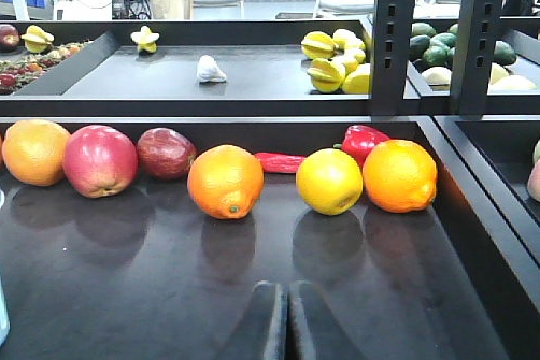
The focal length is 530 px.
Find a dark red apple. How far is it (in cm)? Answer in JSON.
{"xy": [3, 37], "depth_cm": 146.9}
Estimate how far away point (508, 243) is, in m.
0.505
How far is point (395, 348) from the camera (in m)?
0.474
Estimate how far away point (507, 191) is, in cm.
60.5
